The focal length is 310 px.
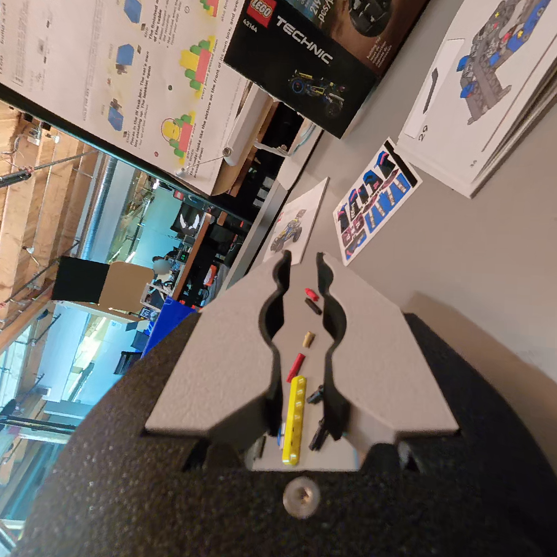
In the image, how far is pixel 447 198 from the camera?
155 mm

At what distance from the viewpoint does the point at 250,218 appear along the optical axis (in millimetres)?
914

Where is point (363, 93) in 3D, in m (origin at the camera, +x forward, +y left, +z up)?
(0.313, -0.089, 0.190)

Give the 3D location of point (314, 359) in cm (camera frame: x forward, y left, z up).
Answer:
(21.7, -2.7, -5.8)

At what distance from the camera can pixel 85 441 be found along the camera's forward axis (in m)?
0.065

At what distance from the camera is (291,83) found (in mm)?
311

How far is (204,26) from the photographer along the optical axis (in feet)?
1.272

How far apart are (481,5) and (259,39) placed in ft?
0.622

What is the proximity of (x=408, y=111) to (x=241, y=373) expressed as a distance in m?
0.241

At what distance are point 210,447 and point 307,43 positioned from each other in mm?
343

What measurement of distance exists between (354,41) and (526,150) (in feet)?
0.782

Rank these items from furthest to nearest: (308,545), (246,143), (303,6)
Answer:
(246,143) → (303,6) → (308,545)

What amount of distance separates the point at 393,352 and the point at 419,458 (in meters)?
0.028

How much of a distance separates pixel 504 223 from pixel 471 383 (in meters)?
0.083

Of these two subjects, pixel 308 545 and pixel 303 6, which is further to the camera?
pixel 303 6

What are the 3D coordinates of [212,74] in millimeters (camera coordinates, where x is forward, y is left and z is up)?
(397, 79, 254)

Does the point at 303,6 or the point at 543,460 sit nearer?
the point at 543,460

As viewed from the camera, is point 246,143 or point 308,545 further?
point 246,143

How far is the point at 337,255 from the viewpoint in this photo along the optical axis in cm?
24.8

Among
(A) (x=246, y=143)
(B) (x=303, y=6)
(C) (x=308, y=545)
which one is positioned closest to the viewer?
(C) (x=308, y=545)

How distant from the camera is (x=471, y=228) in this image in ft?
0.437

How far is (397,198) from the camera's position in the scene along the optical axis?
7.83 inches

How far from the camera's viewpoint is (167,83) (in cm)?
42.3
